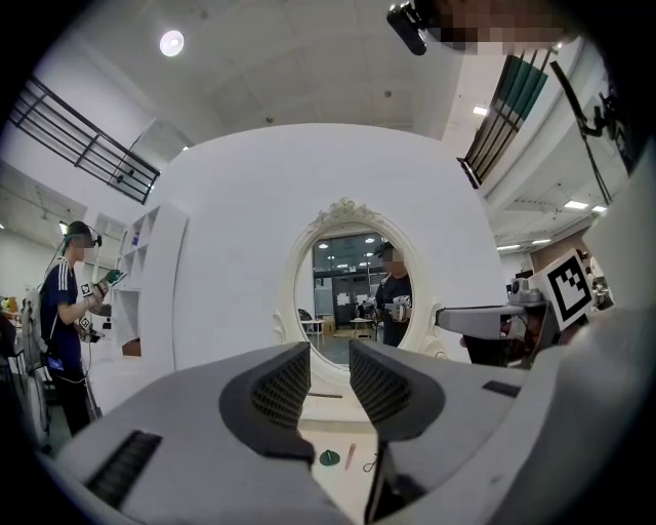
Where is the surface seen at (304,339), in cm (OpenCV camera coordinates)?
(-9.1, 29.7, 55.4)

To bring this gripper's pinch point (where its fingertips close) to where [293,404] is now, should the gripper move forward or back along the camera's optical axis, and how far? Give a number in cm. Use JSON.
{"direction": "back", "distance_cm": 3.2}

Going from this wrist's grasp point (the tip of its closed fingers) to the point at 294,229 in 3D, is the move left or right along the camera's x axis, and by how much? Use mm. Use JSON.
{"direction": "left", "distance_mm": 169}

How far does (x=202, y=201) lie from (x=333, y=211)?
3.748ft

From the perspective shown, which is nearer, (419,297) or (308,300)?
(419,297)

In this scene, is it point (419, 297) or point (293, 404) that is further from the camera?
point (419, 297)

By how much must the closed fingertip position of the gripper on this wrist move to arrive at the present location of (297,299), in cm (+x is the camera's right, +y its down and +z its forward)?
(-13.4, 9.9, 50.7)

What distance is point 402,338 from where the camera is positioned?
0.494m

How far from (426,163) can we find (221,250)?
1238 millimetres

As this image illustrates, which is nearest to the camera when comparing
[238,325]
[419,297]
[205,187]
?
[419,297]

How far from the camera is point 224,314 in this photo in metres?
0.696

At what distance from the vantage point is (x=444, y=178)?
610 millimetres

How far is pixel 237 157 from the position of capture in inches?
40.78

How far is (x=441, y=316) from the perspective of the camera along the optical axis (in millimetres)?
165

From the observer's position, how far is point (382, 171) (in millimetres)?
688

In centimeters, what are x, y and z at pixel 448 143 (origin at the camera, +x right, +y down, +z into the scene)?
(73.3, -73.6, 65.9)

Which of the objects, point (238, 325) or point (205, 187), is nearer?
point (238, 325)

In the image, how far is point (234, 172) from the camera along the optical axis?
0.978 meters

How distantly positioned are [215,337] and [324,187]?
3.242ft

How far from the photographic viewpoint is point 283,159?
34.50 inches

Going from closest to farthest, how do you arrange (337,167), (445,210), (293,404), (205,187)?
(293,404) → (445,210) → (337,167) → (205,187)

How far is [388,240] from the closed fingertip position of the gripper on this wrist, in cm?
52.6

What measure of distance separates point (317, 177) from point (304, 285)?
22.40 inches

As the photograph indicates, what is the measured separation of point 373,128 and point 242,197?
95.9cm

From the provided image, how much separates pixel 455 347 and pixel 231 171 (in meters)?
1.712

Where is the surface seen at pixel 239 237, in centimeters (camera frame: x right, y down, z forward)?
(-50.0, -14.3, 78.9)

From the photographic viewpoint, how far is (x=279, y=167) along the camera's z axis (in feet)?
2.826
